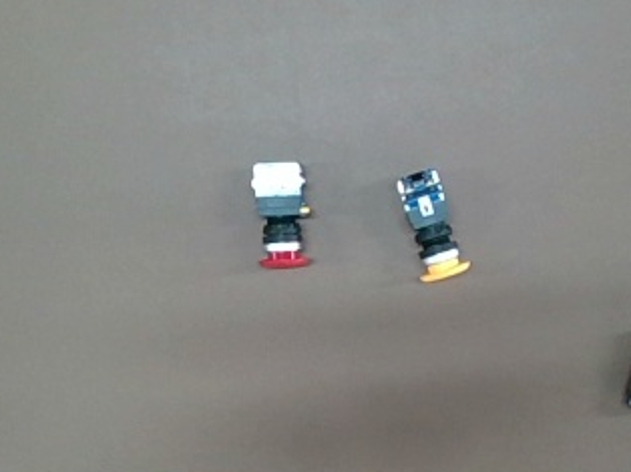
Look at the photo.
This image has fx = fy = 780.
What is the true 3D distance from point (449,440) to point (402,470) in inches? Format: JSON
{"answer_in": 1.8}
Depth of point (55,201) from the viewer in inches? Format: JSON
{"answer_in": 24.3}
Depth reading at point (507,392) in inches? Format: JSON
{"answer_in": 24.0}
Check whether the distance from the camera to point (298,85) is below 10 inches. Format: JSON
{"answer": false}
